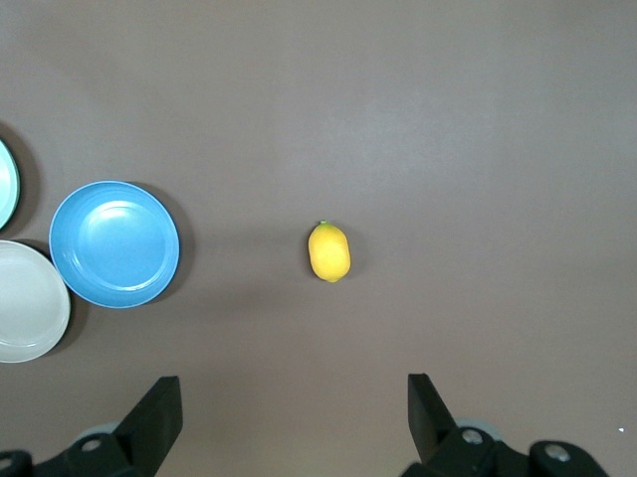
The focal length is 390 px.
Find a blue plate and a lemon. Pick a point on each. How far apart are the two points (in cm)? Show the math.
Blue plate: at (113, 238), depth: about 60.4 cm
Lemon: at (328, 245), depth: about 55.2 cm
Gap across the image: about 33.8 cm
Depth gap = 60.4 - 55.2 = 5.2 cm
Distance = sqrt(gap across the image^2 + depth gap^2) = sqrt(33.8^2 + 5.2^2) = 34.2 cm
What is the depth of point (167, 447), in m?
0.13
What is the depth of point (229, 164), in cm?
59.2
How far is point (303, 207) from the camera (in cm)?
60.1
